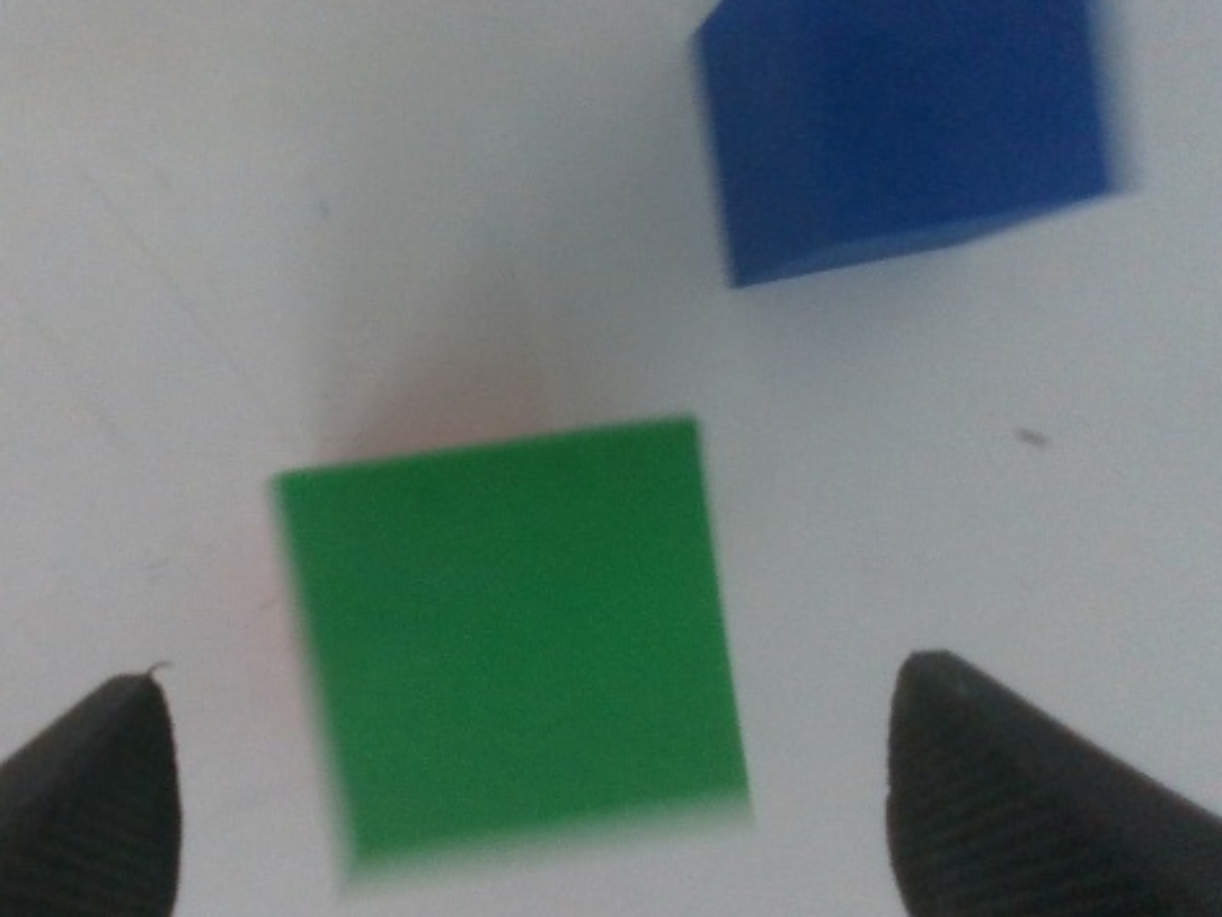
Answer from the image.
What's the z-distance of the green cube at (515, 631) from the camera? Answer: 143 millimetres
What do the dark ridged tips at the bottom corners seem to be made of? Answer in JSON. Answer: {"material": "rubber or plastic"}
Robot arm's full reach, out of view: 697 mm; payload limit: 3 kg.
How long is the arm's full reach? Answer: The arm's full reach is 697 mm.
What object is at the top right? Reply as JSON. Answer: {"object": "blue cube"}
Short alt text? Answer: Green and blue cubes near gripper fingers
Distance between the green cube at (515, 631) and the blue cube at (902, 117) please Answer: 106 millimetres
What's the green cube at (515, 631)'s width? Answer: 52 millimetres
